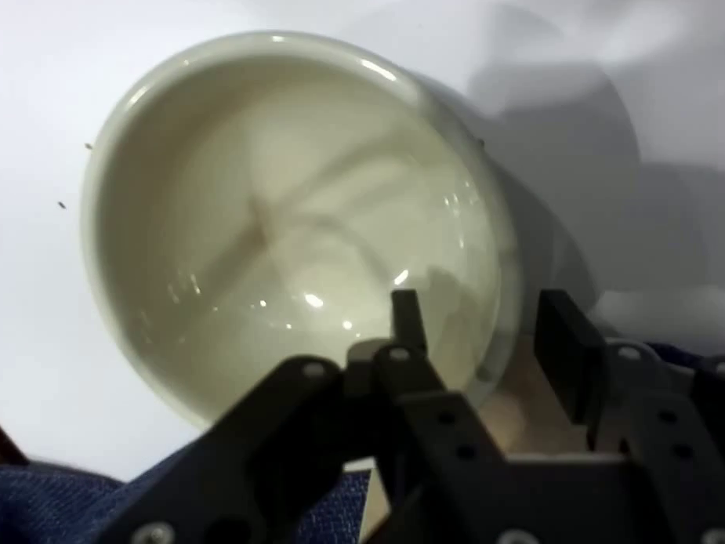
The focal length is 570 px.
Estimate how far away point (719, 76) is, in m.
0.17
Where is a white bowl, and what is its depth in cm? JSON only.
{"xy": [291, 194], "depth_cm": 18.8}
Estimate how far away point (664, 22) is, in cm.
17.0
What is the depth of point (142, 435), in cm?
27.7
